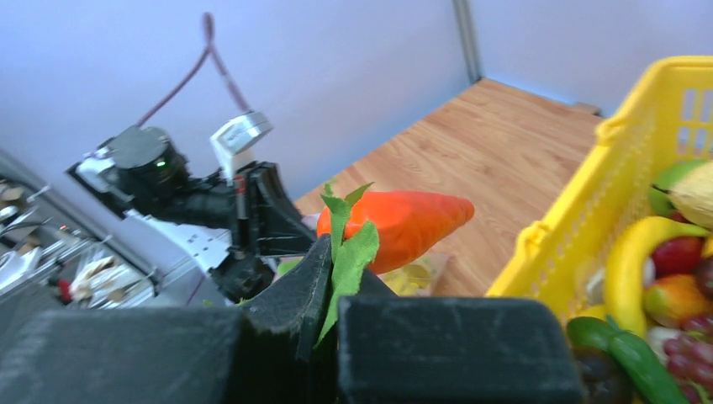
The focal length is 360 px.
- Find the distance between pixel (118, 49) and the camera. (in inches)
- 26.4 in.
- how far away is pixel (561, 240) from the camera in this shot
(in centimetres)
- 34.1 cm.
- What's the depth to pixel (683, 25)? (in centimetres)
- I'd say 53.0 cm.
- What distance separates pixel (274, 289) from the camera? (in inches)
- Roughly 3.5 in from the viewpoint.
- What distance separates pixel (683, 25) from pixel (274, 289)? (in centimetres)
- My estimate is 72.9 cm.
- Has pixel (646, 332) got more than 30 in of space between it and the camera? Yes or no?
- no
